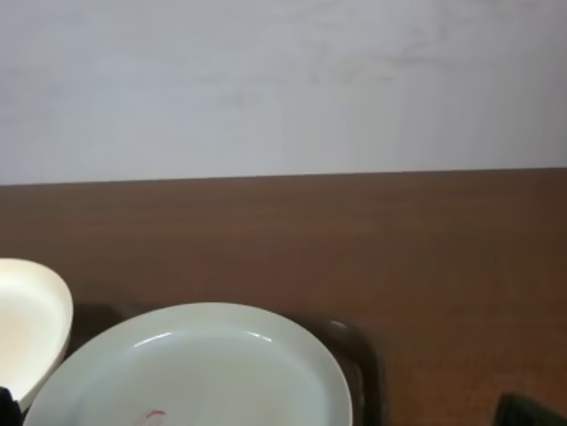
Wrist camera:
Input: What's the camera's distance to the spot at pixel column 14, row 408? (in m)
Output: Approximately 0.091 meters.
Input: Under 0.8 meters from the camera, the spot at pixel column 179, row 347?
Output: Yes.
